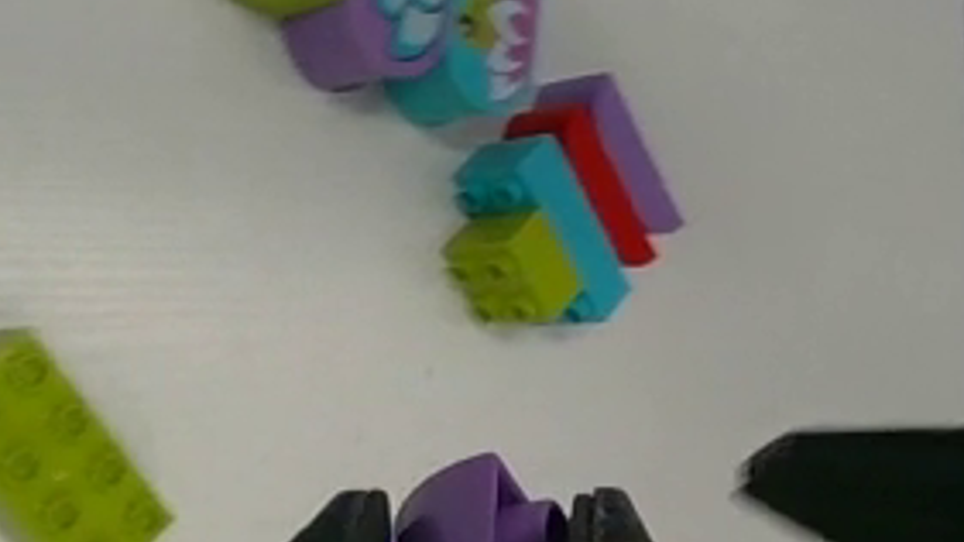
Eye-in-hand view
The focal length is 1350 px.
Question: At a 0.9 in opening, is the small lime brick seen at (509, 265) too wide for the gripper fingers?
Answer: yes

Question: The small lime brick seen at (509, 265) is where the lime green brick seen at (8, 420) has to end up. Which way does it move, left or right?
Answer: right

Question: In image coordinates, is the lime green brick seen at (8, 420) located right or left of the purple brick seen at (595, 94)?
Answer: left

